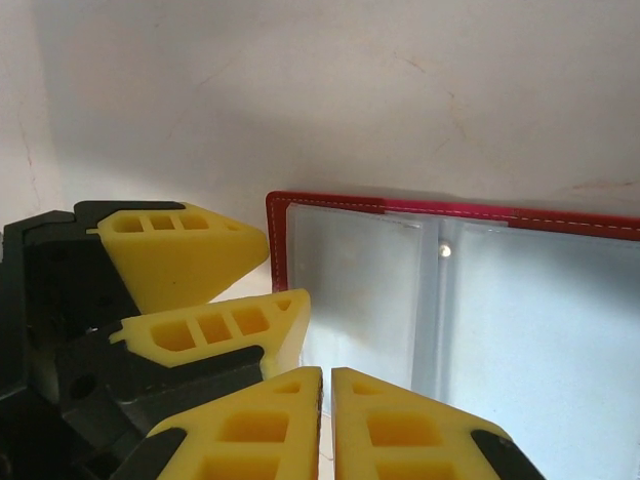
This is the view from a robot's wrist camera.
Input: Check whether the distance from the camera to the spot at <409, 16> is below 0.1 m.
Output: No.
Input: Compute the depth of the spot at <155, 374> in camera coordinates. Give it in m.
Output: 0.097 m.
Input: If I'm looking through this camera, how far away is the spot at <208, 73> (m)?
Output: 0.193 m.
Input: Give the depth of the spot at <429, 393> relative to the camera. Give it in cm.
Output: 15.3 cm.
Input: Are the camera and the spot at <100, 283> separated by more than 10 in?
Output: No.
